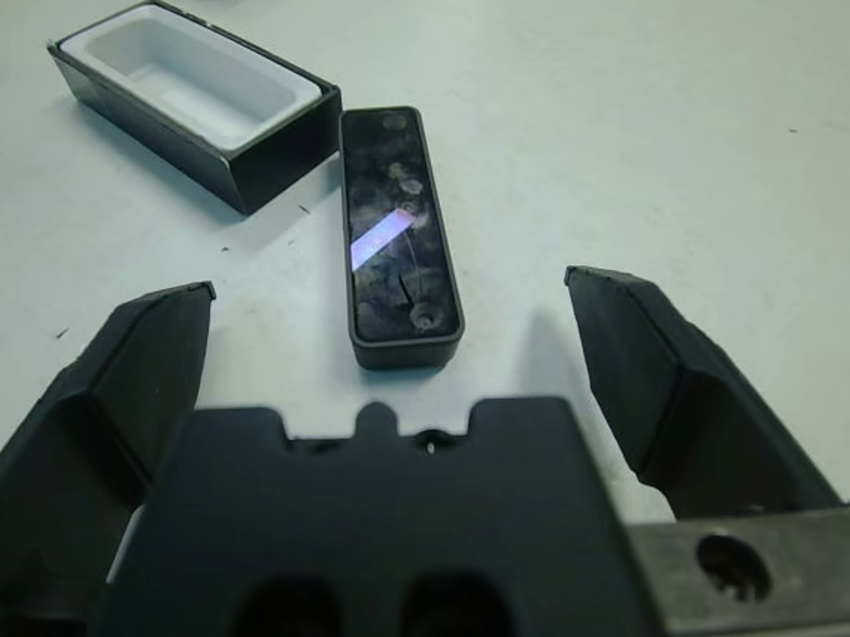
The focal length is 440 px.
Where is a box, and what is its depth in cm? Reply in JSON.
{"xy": [234, 115], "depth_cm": 16.9}
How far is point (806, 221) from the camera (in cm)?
14.1
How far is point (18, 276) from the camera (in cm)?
13.0
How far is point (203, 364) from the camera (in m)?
0.110
